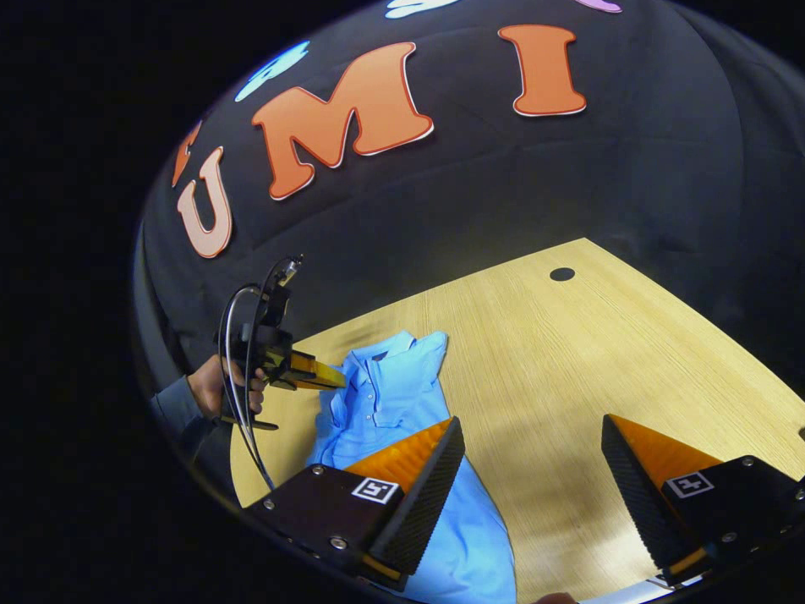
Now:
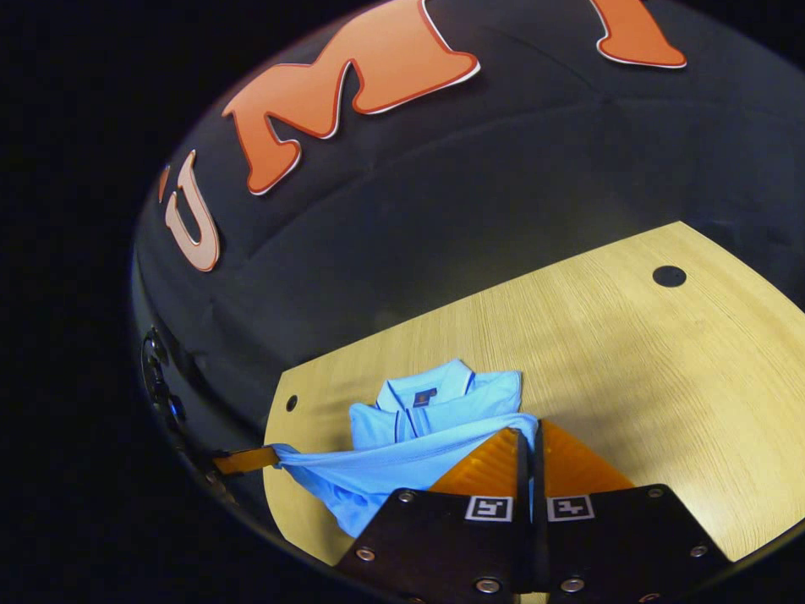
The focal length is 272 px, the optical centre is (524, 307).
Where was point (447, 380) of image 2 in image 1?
[396, 344]
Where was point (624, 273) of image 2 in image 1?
[529, 274]
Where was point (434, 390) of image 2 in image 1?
[385, 352]
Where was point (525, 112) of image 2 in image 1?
[461, 161]
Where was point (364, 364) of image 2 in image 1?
[333, 343]
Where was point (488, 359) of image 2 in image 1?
[427, 332]
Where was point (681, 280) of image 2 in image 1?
[570, 276]
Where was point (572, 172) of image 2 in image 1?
[492, 202]
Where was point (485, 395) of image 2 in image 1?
[422, 348]
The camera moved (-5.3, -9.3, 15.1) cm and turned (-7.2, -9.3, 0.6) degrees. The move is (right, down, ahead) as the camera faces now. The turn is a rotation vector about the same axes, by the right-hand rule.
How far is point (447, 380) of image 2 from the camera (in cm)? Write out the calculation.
Match in image 1: (396, 344)
Lens distortion: too large to triangulate
Depth by eye ≈ 34.7 cm
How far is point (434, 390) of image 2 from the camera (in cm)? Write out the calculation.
Match in image 1: (385, 352)
Lens distortion: too large to triangulate
Depth by eye ≈ 34.7 cm
